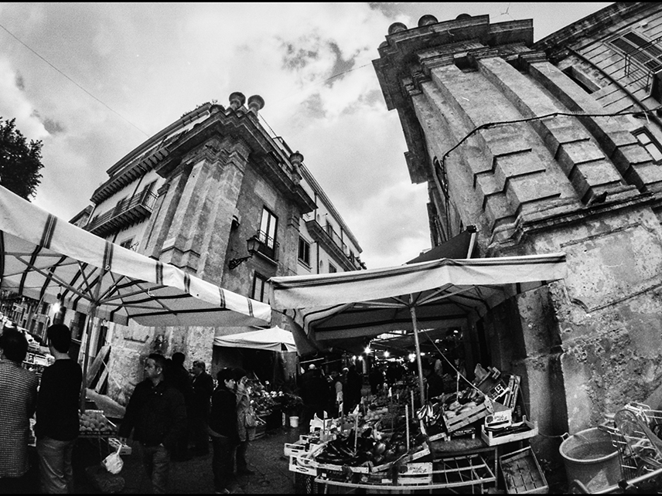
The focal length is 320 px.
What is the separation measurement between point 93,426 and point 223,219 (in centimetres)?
824

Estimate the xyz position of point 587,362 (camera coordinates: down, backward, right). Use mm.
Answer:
(1651, -4721, 3674)

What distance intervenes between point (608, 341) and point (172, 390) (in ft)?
19.9

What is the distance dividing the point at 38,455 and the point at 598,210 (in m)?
8.20

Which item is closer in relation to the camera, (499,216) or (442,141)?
(499,216)

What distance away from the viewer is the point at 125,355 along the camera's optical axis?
9.74 meters

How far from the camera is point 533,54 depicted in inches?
373

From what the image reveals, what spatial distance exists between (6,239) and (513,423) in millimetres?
6928

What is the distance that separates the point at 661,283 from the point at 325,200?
20808 millimetres

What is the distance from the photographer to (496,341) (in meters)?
6.09

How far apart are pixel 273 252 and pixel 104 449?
32.4ft

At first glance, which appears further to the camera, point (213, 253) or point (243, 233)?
point (243, 233)

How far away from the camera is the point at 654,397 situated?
15.2 feet

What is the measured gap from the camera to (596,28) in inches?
381

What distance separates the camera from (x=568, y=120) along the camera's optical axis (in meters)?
7.21

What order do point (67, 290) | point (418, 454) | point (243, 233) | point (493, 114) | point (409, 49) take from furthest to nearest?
point (243, 233)
point (409, 49)
point (493, 114)
point (67, 290)
point (418, 454)

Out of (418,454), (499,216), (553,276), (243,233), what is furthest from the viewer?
(243,233)

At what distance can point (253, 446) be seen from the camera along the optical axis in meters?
7.25

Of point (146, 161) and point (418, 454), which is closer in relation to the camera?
point (418, 454)

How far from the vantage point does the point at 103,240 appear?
11.2 feet

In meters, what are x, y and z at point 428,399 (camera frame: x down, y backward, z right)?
(2.78, -5.91, 1.77)

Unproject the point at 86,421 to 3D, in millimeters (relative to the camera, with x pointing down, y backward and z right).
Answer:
(2163, -3859, -3061)

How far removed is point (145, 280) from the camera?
3.62 m
